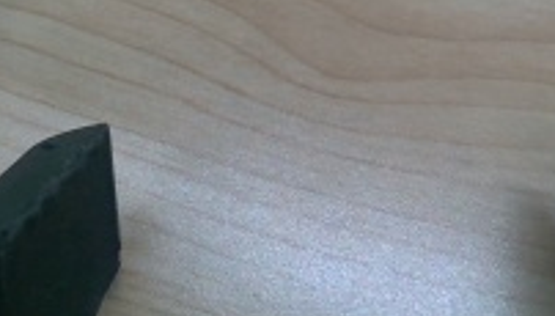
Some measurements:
- Which lies at the greater depth: pixel x=37, y=212 or pixel x=138, y=237? Reply in plain English.
- Pixel x=138, y=237, it's more distant.
- What's the range from the camera to pixel x=372, y=204, in meters? Reply in plain English.
- Pixel x=372, y=204 sits about 0.110 metres away.
- What's the camera depth reading for pixel x=380, y=168, in meters? Reply in plain English.
- That's 0.113 metres.
- What's nearer the camera in this picture, pixel x=476, y=190 or pixel x=50, y=212? Reply in plain English.
- I'd say pixel x=50, y=212.
- Compute the depth of pixel x=350, y=160 in camera coordinates. I need it in meters. Reply in plain English.
- Somewhere near 0.113 metres.
- Could you work out the distance between pixel x=50, y=212 and pixel x=372, y=204, in meters? Reply in plain English.
- They're about 0.059 metres apart.
- What's the length of the vector from pixel x=138, y=237 to pixel x=350, y=160, in meters? Reply in plain English.
- It comes to 0.041 metres.
